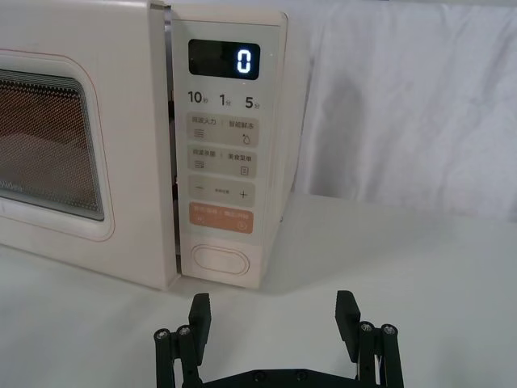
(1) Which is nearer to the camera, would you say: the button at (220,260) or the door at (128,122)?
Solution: The door.
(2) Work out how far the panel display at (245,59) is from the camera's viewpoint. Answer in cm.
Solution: About 22.3 centimeters.
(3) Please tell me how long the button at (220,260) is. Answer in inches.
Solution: About 2.2 inches.
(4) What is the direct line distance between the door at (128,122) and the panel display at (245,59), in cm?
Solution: About 10.2 centimeters.
